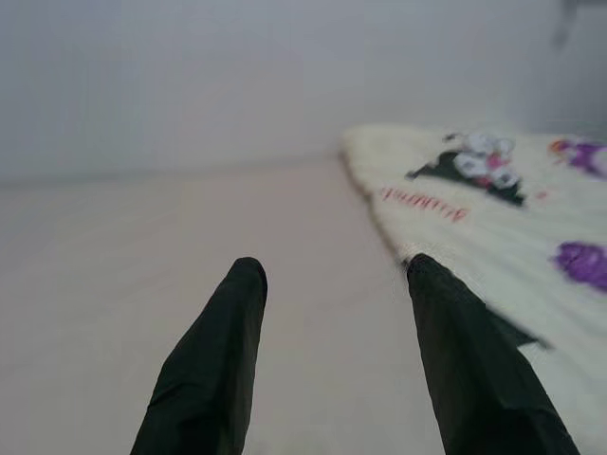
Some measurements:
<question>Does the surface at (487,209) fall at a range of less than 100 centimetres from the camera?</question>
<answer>Yes.</answer>
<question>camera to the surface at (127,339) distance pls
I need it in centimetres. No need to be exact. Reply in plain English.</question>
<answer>The surface at (127,339) is at a depth of 46 centimetres.</answer>
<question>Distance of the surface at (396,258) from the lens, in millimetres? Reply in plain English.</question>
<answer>Relative to the camera, the surface at (396,258) sits at a depth of 555 millimetres.</answer>
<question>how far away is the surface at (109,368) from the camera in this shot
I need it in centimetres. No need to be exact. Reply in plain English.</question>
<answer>The surface at (109,368) appears at a camera distance of 43 centimetres.</answer>
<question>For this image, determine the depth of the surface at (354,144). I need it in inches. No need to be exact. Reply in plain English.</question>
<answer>The range from the camera to the surface at (354,144) is 31 inches.</answer>
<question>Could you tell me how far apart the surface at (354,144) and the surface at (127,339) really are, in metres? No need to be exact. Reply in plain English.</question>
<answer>The direct distance between the surface at (354,144) and the surface at (127,339) works out to 0.54 metres.</answer>
